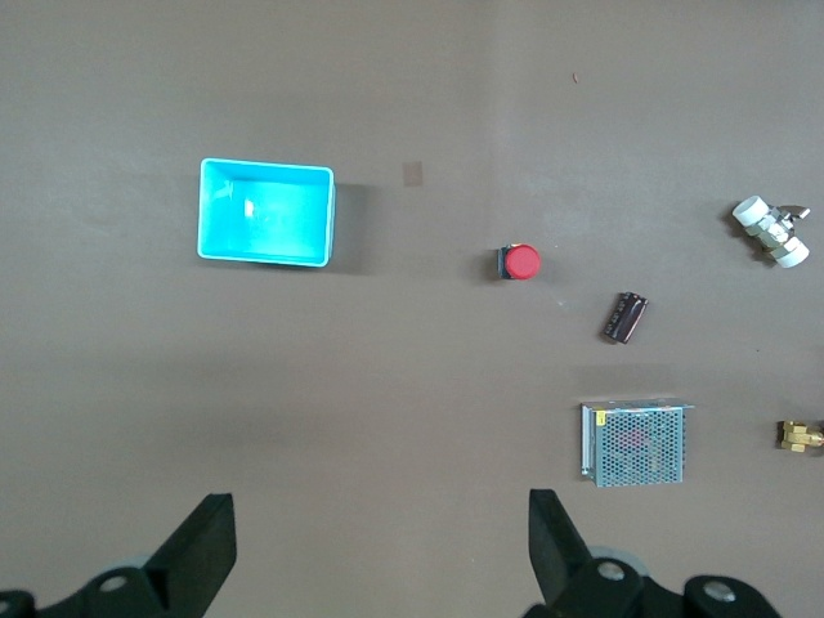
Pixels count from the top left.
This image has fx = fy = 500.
Operator: Check whether the red button at pixel (522, 263) measures more than 6 cm from side to side. Answer in JSON.
Robot: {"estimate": false}
